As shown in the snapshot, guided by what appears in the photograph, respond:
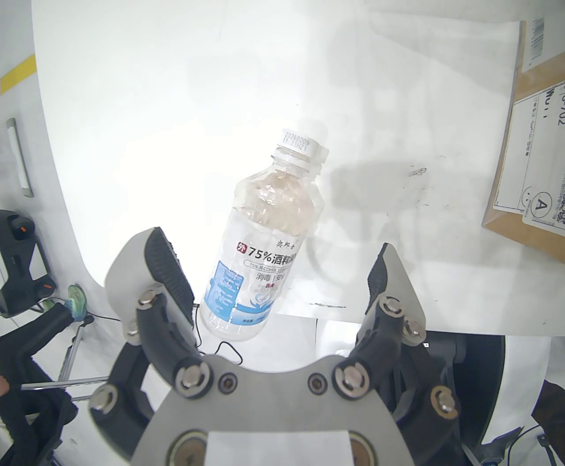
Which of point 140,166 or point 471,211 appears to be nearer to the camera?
point 471,211

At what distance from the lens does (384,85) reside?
0.554 feet

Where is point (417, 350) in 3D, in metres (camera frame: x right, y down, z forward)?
(0.054, 0.043, 0.076)

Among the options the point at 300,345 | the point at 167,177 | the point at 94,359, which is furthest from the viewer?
the point at 94,359

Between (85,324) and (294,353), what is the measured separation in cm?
140.9

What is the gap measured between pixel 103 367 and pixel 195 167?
2.04 meters

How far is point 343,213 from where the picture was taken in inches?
8.02

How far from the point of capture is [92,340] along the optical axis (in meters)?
1.43

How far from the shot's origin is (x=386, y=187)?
19.0 centimetres

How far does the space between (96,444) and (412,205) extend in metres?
3.50

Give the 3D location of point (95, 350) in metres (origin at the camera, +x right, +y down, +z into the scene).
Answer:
(-1.318, 0.847, 1.451)

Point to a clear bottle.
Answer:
(260, 247)

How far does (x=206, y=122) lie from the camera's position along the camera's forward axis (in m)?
0.20

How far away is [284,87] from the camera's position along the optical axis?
7.19 inches

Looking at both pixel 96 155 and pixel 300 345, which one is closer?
pixel 96 155

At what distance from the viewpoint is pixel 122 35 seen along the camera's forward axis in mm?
194

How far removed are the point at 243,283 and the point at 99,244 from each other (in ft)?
0.85

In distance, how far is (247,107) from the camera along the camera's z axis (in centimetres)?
19.2

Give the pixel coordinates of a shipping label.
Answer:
(534,132)
